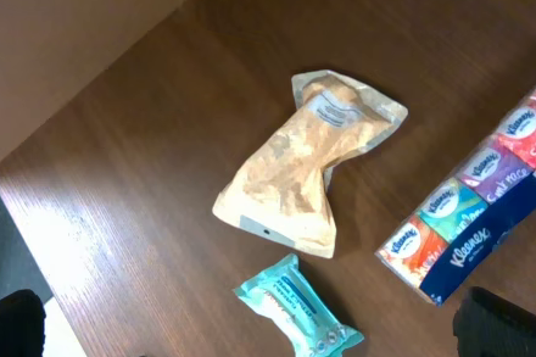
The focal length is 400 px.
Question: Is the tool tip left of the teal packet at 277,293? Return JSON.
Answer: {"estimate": true}

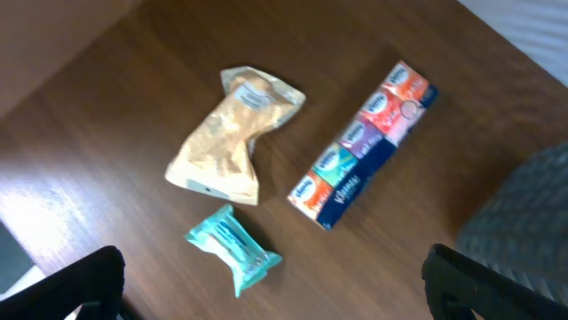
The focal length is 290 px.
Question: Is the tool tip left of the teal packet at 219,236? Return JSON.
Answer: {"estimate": false}

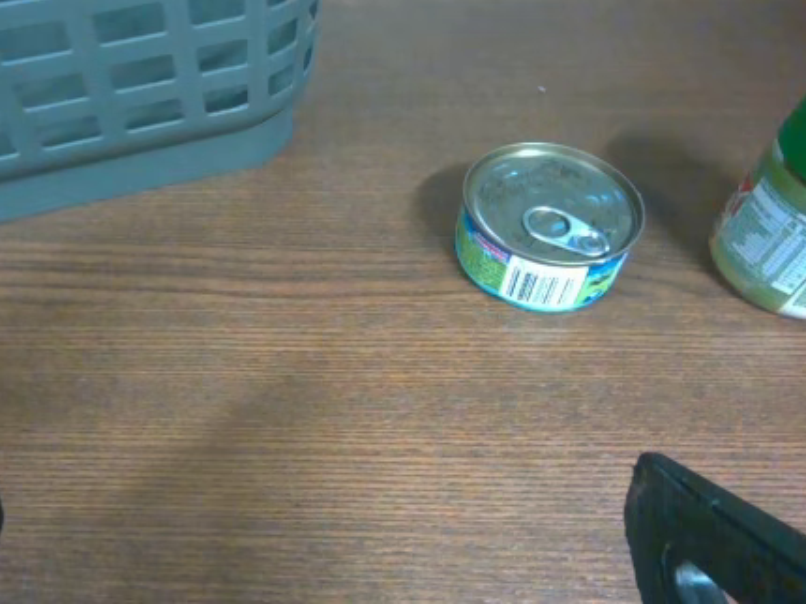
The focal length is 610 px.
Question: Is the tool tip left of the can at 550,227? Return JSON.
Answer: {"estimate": true}

